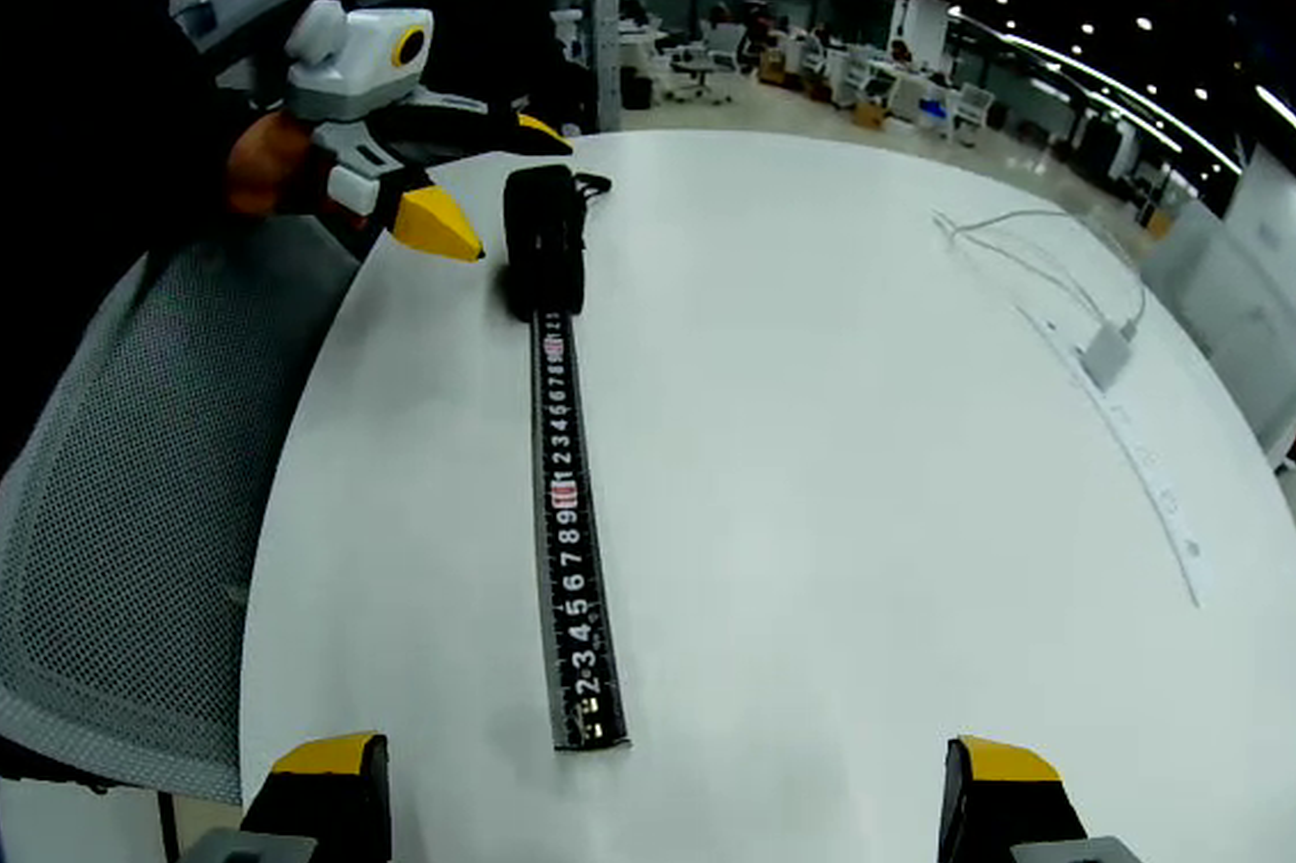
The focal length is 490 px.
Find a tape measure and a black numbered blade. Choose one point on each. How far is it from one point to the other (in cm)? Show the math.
Tape measure: pixel (541, 195), depth ≈ 23.5 cm
Black numbered blade: pixel (587, 715), depth ≈ 14.9 cm
Offset across the image ≈ 25.4 cm
Depth offset = 23.5 - 14.9 = 8.6 cm
Distance = √(offset across the image² + depth offset²) = √(25.4² + 8.6²) = 26.8 cm
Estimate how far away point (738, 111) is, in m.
2.810
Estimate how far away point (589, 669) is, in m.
0.158
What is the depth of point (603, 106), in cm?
82.6
